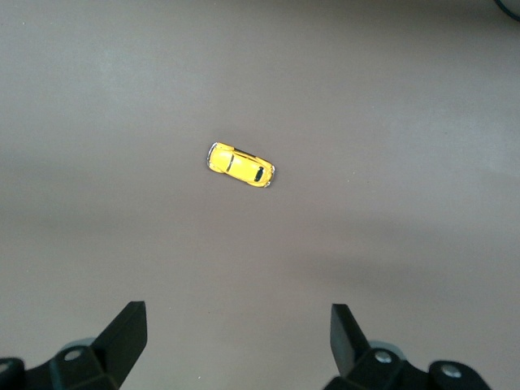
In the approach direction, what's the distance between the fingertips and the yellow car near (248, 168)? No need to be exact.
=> approx. 14 inches
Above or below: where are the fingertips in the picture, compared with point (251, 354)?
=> above
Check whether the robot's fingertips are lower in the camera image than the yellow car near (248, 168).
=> yes
